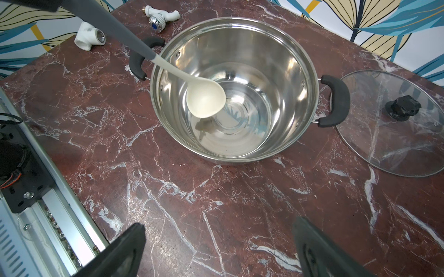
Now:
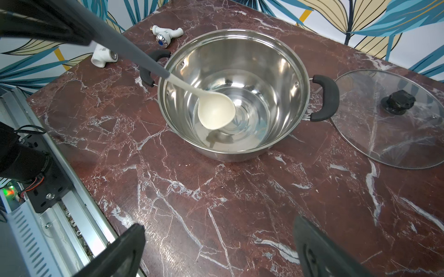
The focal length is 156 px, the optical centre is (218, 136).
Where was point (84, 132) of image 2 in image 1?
[68, 123]
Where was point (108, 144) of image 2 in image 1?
[94, 139]
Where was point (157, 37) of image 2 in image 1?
[151, 20]
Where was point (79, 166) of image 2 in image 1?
[62, 161]
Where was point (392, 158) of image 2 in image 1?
[391, 164]
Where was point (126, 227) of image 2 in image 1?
[116, 229]
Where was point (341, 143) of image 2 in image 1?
[342, 147]
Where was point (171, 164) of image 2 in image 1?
[164, 163]
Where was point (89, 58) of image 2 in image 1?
[73, 39]
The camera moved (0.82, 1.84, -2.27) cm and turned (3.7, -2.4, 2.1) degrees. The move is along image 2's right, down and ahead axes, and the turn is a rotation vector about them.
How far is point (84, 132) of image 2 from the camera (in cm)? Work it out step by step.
In image 1: (68, 123)
Lens distortion: small
Corrected for the turn = (68, 123) rotated by (-3.7, 2.4, -2.1) degrees = (80, 139)
Shift in y = 139 - 132 = 7 px, too small to triangulate
Depth ≈ 39.0 cm
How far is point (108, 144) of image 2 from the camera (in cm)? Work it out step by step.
In image 1: (94, 139)
Lens distortion: small
Corrected for the turn = (94, 139) rotated by (-3.7, 2.4, -2.1) degrees = (104, 153)
Shift in y = 153 - 144 = 9 px, too small to triangulate
Depth ≈ 37.1 cm
